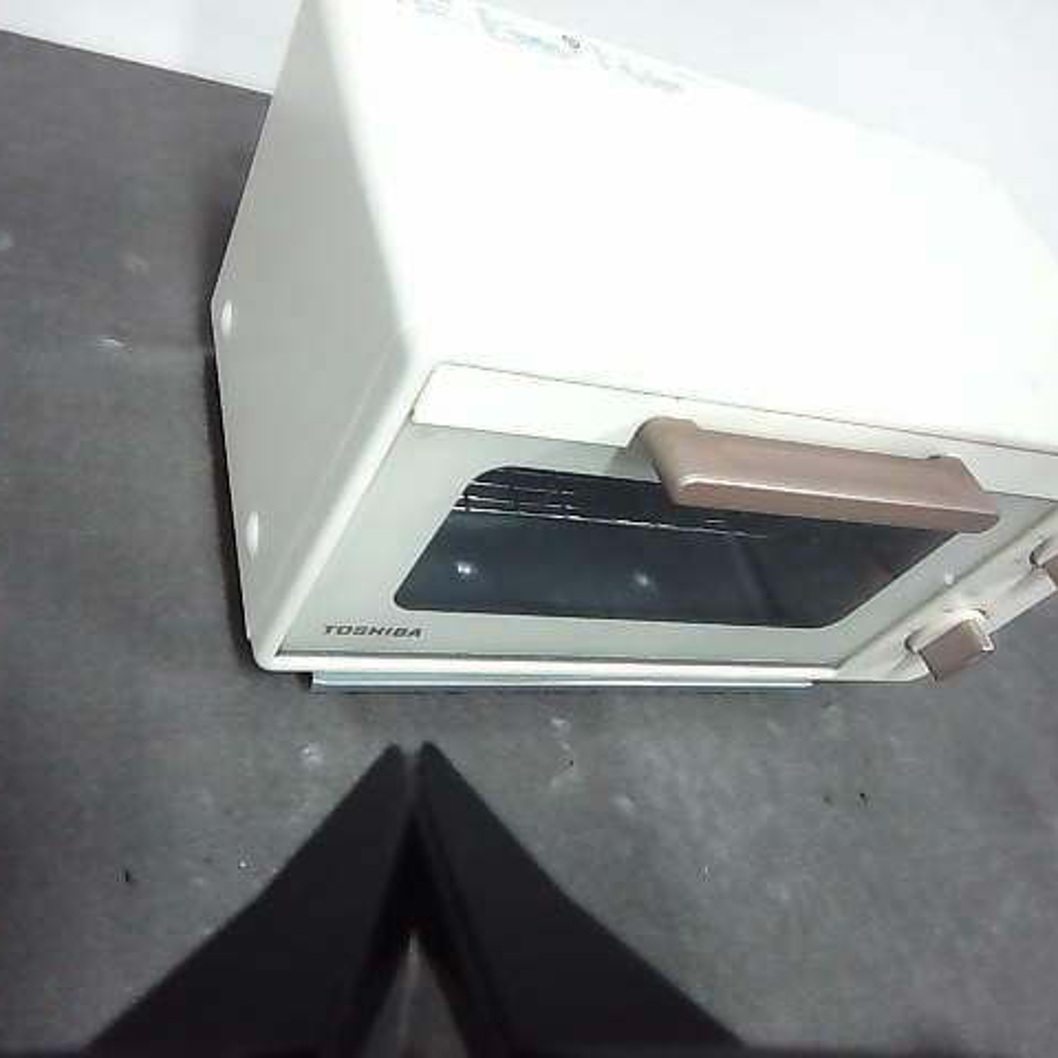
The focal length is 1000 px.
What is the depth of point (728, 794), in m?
0.476
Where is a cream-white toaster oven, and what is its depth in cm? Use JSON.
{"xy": [640, 373], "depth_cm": 29.1}
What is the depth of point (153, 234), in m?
0.566
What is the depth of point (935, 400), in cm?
34.6
